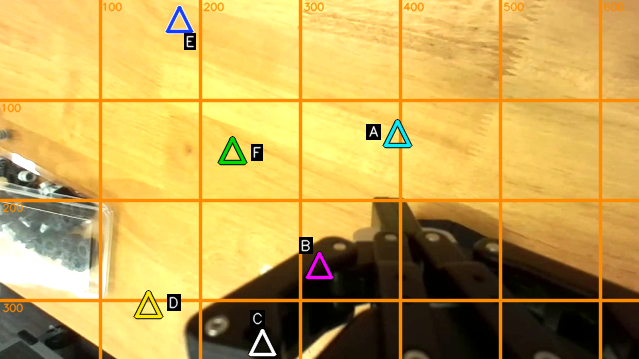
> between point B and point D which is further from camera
Point D.
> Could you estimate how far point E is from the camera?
281 mm.
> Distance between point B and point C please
29 mm.
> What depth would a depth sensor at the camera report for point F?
288 mm.
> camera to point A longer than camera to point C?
Yes.
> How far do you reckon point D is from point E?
271 mm.
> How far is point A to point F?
130 mm.
